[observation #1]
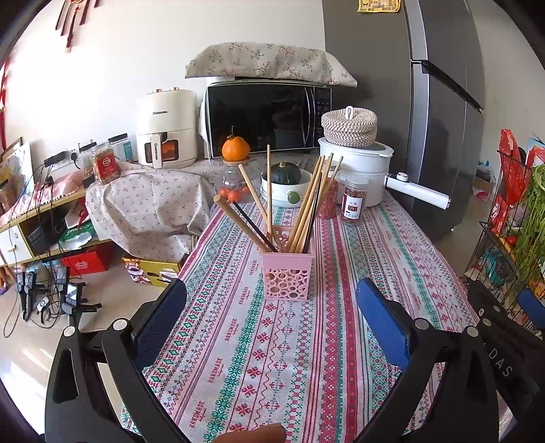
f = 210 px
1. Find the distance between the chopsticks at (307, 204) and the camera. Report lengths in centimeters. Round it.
Approx. 32 cm
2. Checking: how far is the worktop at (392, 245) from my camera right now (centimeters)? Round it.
Approx. 44 cm
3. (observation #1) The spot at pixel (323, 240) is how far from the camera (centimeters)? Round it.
Approx. 47 cm
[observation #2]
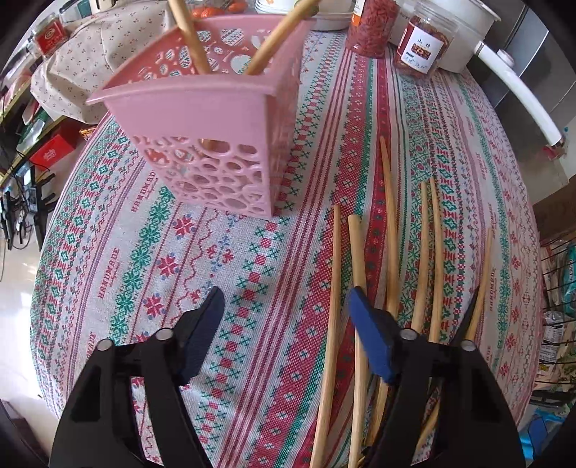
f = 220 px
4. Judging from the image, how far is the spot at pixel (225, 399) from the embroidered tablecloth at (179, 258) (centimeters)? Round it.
Approx. 9 cm
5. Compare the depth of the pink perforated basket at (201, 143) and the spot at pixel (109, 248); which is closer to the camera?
The pink perforated basket at (201, 143)
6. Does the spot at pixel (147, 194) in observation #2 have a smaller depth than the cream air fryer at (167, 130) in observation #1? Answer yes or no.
Yes
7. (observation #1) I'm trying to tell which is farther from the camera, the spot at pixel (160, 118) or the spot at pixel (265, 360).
The spot at pixel (160, 118)
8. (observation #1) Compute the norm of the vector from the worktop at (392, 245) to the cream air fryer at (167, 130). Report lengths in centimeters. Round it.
Approx. 77 cm
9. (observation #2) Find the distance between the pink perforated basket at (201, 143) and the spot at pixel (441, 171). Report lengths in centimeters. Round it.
Approx. 20 cm
